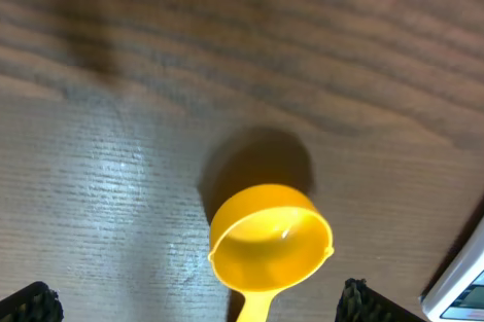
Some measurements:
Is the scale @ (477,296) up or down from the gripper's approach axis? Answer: down
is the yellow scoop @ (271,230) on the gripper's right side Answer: yep
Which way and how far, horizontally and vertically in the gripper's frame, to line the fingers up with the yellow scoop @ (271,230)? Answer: right: 4.3 centimeters and down: 4.2 centimeters
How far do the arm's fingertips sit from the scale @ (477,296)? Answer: 24.5 centimeters
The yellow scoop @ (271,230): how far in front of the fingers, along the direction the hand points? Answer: 10.1 centimeters
